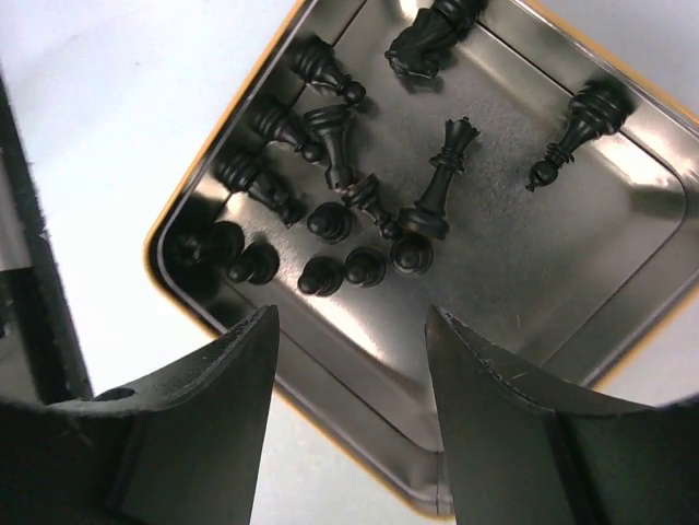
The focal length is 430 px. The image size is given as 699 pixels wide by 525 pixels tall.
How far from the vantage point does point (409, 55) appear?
186 mm

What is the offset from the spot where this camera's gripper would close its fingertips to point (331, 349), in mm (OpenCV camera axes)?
(-11, 29, 82)

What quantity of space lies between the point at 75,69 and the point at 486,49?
0.231 m

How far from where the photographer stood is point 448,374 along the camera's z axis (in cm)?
11.4

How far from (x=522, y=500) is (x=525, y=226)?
0.156 metres

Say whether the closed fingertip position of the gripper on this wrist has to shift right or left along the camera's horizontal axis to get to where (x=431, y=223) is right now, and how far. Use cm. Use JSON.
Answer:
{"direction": "right", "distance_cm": 3.6}

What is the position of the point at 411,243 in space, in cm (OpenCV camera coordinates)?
(2.7, -1.0, 20.5)

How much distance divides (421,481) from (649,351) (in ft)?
0.415

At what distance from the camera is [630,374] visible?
20.7 centimetres

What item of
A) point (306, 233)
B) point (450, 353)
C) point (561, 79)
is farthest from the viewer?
point (306, 233)

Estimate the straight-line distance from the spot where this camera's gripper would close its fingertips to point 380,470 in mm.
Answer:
79

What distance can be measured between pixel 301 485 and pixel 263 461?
0.027m

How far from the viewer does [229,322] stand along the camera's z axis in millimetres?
201

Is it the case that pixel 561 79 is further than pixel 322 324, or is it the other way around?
pixel 322 324

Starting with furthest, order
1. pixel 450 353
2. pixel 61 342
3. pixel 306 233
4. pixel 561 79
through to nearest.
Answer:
1. pixel 61 342
2. pixel 306 233
3. pixel 561 79
4. pixel 450 353

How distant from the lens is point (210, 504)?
3.19 inches

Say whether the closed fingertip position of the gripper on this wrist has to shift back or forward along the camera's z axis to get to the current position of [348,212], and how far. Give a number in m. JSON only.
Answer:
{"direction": "forward", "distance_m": 0.064}

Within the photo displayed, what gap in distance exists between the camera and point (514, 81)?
7.72 inches

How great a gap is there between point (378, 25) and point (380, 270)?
0.389 feet

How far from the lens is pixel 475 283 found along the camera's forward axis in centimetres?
21.2

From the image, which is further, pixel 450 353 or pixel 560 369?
pixel 560 369

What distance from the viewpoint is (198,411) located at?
0.242ft

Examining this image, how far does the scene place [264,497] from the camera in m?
0.257

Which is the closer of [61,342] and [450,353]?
[450,353]

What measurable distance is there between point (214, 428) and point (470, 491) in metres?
0.057

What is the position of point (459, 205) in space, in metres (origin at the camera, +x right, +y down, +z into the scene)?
(0.051, -0.029, 0.209)

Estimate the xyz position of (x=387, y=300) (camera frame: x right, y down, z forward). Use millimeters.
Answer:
(17, 18, 223)
